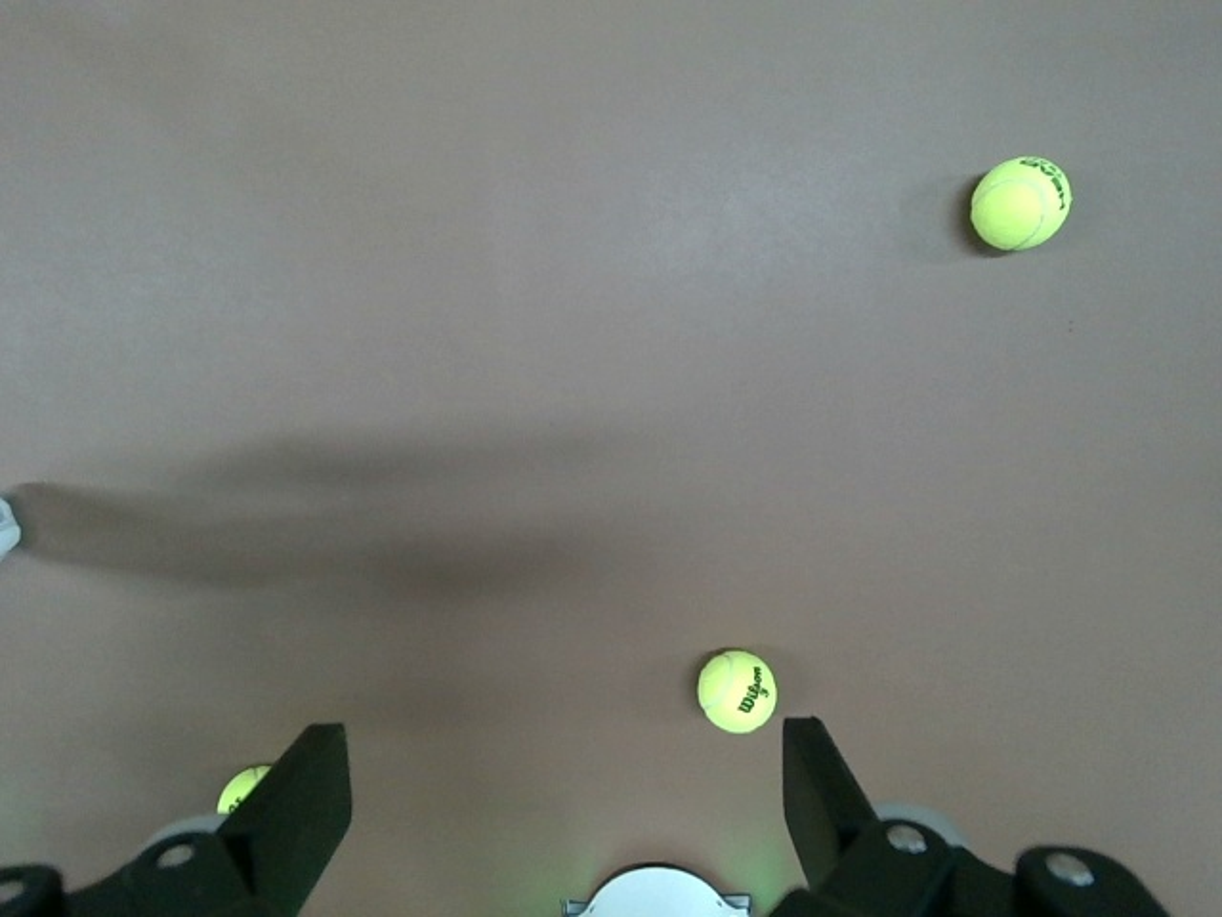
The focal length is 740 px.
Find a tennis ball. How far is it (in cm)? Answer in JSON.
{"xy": [1020, 201], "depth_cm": 54.2}
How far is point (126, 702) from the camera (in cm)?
70.8
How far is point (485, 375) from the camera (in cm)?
62.9
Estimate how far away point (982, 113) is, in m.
0.572
